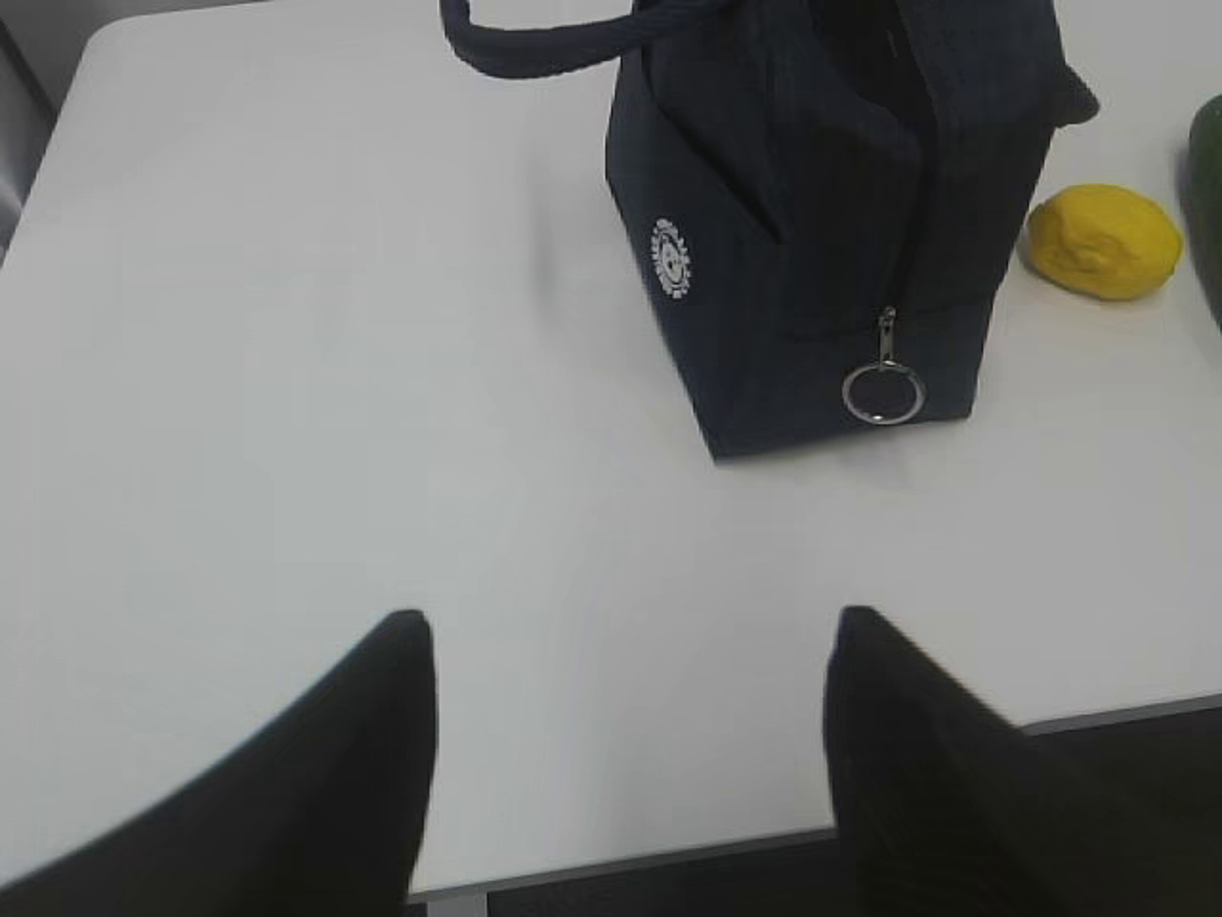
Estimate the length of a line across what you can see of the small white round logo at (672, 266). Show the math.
True size ≈ 3.5 cm
Opposite edges: (660, 221), (681, 296)
Size in the image = √((681 − 660)² + (296 − 221)²) = 78 px
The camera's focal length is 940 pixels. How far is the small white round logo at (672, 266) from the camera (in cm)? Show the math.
Depth = focal length × true size / size in the image = 940 × 3.5 / 78 = 42.2 cm
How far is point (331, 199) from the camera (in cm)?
53.5
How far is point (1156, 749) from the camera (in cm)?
34.5
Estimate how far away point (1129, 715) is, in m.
0.353
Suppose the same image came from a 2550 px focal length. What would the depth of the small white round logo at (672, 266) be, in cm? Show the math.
Depth = focal length × true size / size in the image = 2550 × 3.5 / 78 = 114.4 cm
